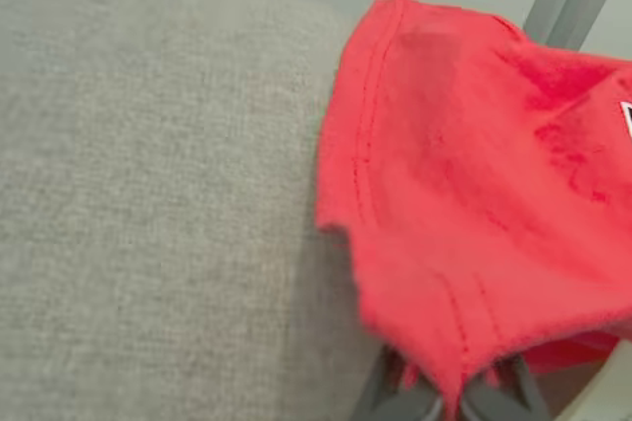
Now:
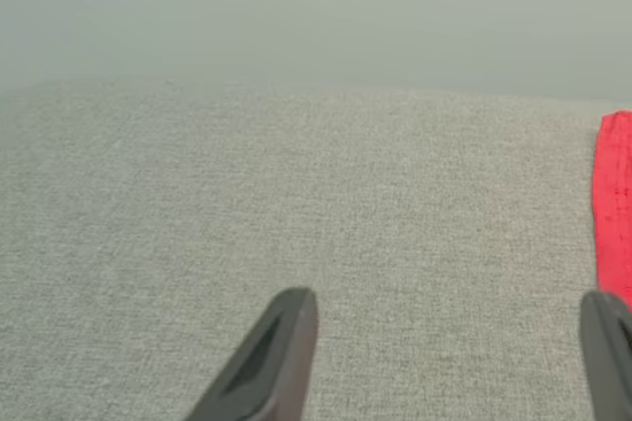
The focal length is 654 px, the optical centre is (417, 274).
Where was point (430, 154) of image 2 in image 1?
[144, 96]
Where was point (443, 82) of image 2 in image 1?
out of view
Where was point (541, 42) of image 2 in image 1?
out of view
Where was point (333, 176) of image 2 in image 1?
out of view
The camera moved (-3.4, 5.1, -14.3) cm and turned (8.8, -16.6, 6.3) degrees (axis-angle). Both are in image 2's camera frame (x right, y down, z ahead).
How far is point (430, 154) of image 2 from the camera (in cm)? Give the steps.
In image 1: (144, 96)
Lens distortion: small
With the camera's turn undone = (144, 96) rotated by (-8.8, 16.6, -6.3) degrees = (341, 228)
Parallax in x = 341 - 430 = -89 px
Pixels from centre = 341 - 417 = -76 px
Depth = (focal length · move right - pixels from centre · move ahead) / parallax = (654 · (-3.4) - (-76) · (-14.3)) / (-89) = (-2223.6 - 1086.8) / (-89) = -3310.4 / (-89) = 37.2 cm
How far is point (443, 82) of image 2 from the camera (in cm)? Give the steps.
In image 1: out of view, so can't triangulate
Depth ≈ 78.3 cm
